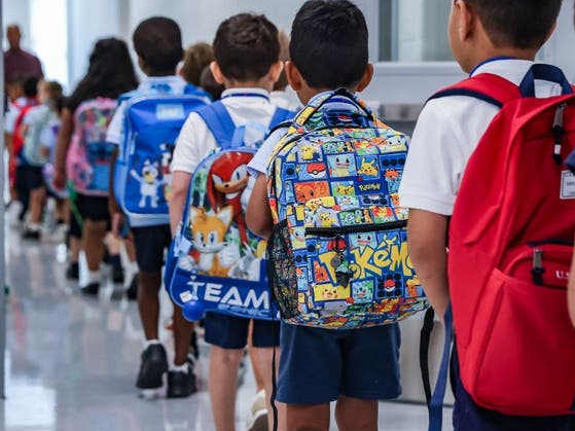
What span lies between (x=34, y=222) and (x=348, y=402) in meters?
7.25

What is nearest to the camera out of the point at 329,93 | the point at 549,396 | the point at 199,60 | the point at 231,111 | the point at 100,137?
the point at 549,396

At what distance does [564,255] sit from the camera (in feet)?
5.16

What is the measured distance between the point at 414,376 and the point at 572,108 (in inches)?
100

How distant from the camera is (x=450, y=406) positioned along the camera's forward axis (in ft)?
13.1

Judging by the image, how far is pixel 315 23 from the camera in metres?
2.46

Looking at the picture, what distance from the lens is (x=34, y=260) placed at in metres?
8.14

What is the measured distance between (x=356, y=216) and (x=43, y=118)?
644 cm

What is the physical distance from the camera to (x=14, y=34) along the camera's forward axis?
10.1 meters

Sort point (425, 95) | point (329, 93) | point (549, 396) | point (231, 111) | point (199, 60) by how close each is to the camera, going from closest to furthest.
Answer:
1. point (549, 396)
2. point (329, 93)
3. point (231, 111)
4. point (425, 95)
5. point (199, 60)

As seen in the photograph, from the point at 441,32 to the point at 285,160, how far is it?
2.08m

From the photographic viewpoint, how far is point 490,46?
185 centimetres

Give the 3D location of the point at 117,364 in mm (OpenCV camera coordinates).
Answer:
(-741, 653, 4926)

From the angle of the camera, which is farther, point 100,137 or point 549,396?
point 100,137

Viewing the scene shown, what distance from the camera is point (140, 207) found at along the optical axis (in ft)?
13.7

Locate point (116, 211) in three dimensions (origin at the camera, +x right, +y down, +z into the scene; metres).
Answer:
(-0.73, -0.02, 4.82)

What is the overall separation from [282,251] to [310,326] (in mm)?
187

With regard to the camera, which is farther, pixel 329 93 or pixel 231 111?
pixel 231 111

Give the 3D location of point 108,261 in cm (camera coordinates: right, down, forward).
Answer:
(-120, 31, 757)

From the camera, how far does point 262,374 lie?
11.5ft

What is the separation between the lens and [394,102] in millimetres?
4075

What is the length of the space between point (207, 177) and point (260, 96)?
1.32ft

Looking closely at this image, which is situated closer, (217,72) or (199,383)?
(217,72)
